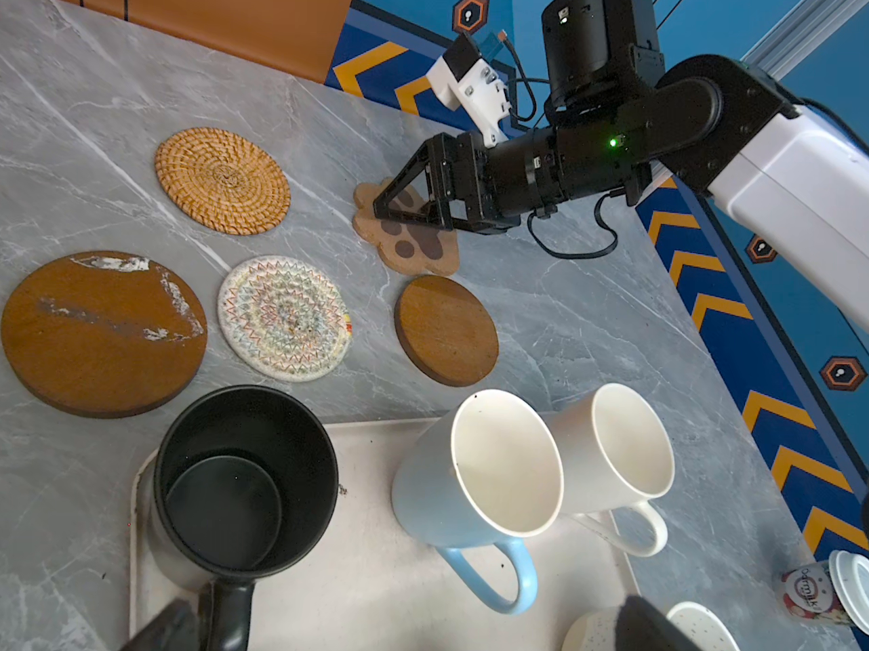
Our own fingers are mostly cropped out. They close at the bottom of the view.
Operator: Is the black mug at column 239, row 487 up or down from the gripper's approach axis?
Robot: down
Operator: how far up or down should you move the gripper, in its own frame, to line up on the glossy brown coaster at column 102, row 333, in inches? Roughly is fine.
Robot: down 1
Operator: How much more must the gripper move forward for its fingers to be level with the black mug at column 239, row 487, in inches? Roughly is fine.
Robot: 6
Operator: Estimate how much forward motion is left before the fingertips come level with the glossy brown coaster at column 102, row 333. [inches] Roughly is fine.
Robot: 8
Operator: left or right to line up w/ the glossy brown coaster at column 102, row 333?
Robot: left
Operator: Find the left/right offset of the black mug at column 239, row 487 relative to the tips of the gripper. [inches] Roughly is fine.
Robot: left 4
